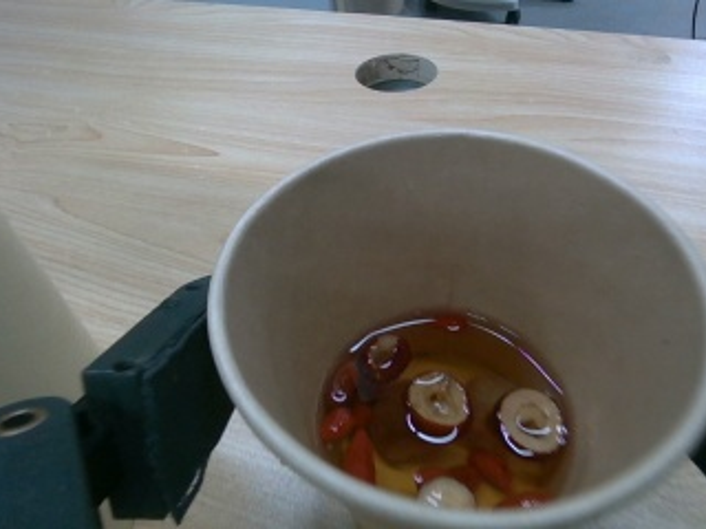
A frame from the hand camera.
### Quick check: how far is point <396, 225> from point <616, 265>, in m? Return JSON.
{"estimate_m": 0.045}

### Distance of point <616, 265> from the lens, in m? Return JSON.
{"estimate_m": 0.084}

### Guess how far point <466, 170> is from the lens. Report lengths in m. Return JSON.
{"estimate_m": 0.096}

### In this picture, how far from the camera is point <541, 258>, in m? Return JSON.
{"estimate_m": 0.099}

### So how far away from us is point <477, 124> in this picture, in m? Return JSON.
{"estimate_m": 0.243}

### Any idea how far point <58, 106> is from point <471, 342>, in m? Return JSON.
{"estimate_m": 0.289}

### Is it the case that point <58, 106> lies farther from the camera than point <396, 225>? Return JSON.
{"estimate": true}

